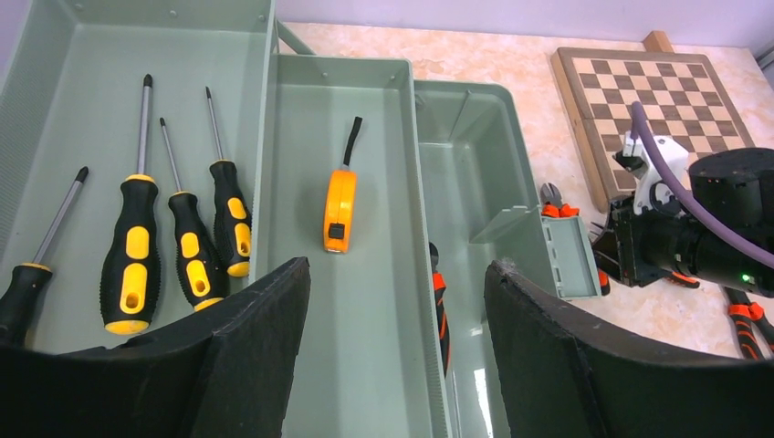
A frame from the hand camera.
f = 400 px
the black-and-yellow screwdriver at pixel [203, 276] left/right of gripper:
left
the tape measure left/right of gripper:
left
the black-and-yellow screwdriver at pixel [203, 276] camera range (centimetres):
23.1
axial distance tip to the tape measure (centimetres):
12.2
